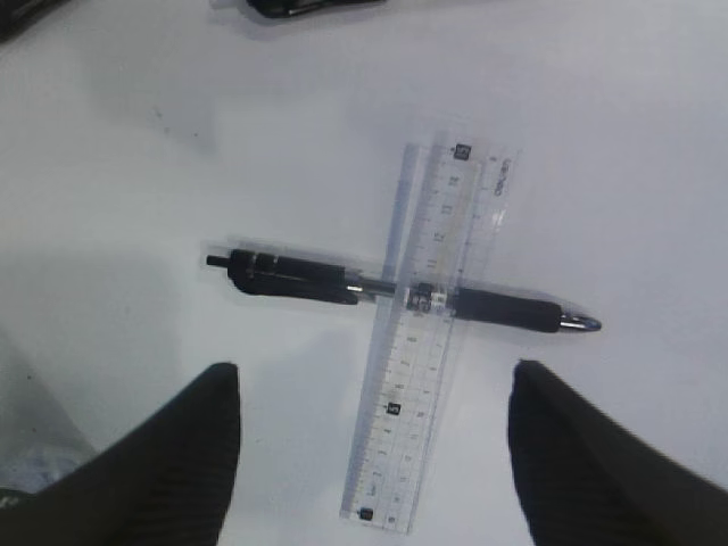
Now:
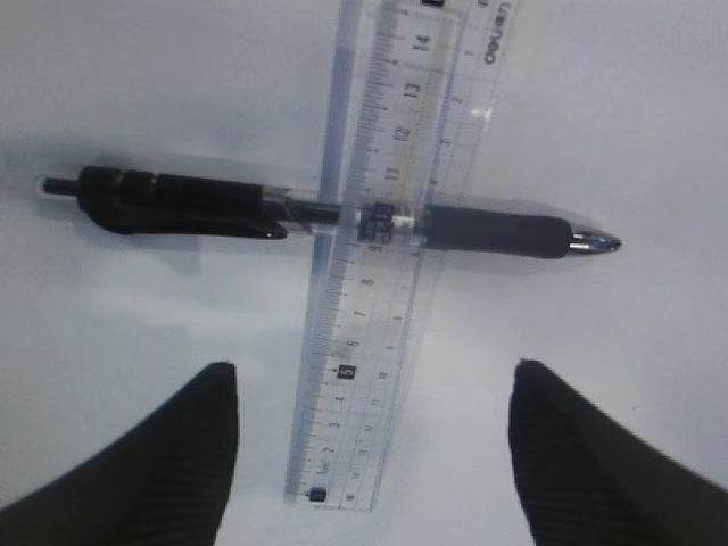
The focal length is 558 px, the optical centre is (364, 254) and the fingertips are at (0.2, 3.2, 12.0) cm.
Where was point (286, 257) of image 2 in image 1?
[356, 319]
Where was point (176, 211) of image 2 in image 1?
[288, 281]
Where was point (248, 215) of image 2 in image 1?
[334, 286]
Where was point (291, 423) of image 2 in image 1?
[350, 449]
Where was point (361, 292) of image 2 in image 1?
[407, 347]
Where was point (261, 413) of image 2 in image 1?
[328, 438]
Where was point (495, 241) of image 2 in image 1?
[504, 316]
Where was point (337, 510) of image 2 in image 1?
[381, 529]
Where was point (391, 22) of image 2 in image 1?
[435, 168]
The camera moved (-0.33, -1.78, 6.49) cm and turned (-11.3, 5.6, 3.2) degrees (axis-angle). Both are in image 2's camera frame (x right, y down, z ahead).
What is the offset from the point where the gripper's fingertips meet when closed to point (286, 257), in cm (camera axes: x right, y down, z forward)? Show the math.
Match in image 1: (356, 319)
Lens distortion: small
Without the rotation = (356, 319) rotated by (11.3, -5.6, -3.2) degrees = (302, 210)
Disparity in y = 210 − 257 = -47 px
Pixels from centre = 210 − 254 = -44 px
Depth = (focal length × move down − pixels from centre × move ahead) ÷ disparity = (558 × (-1.78) − (-44) × 6.49) ÷ (-47) = (-993.24 − (-285.56)) ÷ (-47) = -707.68 ÷ (-47) = 15.1 cm
Right of the camera = (x − centre x) × depth ÷ focal length = (286 − 364) × 15.1 ÷ 558 = -2.1 cm
Down from the camera = (y − centre y) × depth ÷ focal length = (257 − 254) × 15.1 ÷ 558 = 0.1 cm
From the fingertips = (right, down, depth) − fingertips = (-2.1, 0.1, 15.1) − (0.2, 3.2, 12.0) = (-2.3, -3.1, 3.1) cm
Would closing now pinch that exact spot? no
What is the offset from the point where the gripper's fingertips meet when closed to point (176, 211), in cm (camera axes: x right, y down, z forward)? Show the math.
Match in image 1: (288, 281)
Lens distortion: small
Without the rotation = (288, 281) rotated by (11.3, -5.6, -3.2) degrees = (229, 176)
Disparity in x = 229 − 176 = 53 px
Pixels from centre = 229 − 364 = -135 px
Depth = (focal length × move right − pixels from centre × move ahead) ÷ disparity = (558 × (-0.33) − (-135) × 6.49) ÷ 53 = (-184.14 − (-876.15)) ÷ 53 = 692.01 ÷ 53 = 13.1 cm
Right of the camera = (x − centre x) × depth ÷ focal length = (176 − 364) × 13.1 ÷ 558 = -4.4 cm
Down from the camera = (y − centre y) × depth ÷ focal length = (211 − 254) × 13.1 ÷ 558 = -1.0 cm
From the fingertips = (right, down, depth) − fingertips = (-4.4, -1.0, 13.1) − (0.2, 3.2, 12.0) = (-4.6, -4.2, 1.1) cm
Would closing now pinch that exact spot? no
